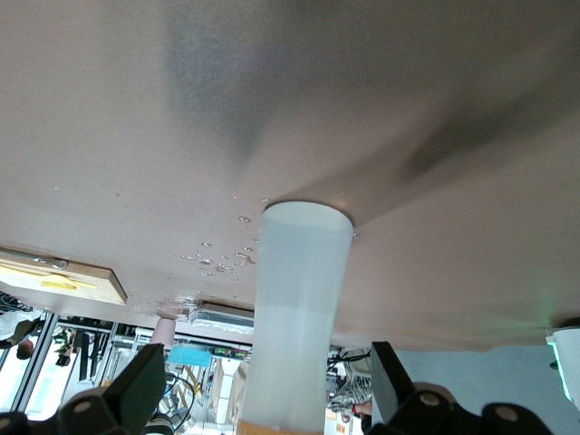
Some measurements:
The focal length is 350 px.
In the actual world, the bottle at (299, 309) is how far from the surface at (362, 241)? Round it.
Approximately 0.10 meters.
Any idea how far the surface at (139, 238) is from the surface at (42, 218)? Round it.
Just about 0.10 meters.
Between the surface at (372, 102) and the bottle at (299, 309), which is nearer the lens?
Should be the surface at (372, 102).
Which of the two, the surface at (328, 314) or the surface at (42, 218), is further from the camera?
My answer is the surface at (42, 218).
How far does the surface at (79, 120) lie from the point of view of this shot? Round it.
Around 0.19 meters.
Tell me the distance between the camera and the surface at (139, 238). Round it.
It's roughly 0.38 meters from the lens.
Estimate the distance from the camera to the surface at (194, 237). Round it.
It's 0.35 meters away.
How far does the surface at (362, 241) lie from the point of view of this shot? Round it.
It's about 0.30 meters away.
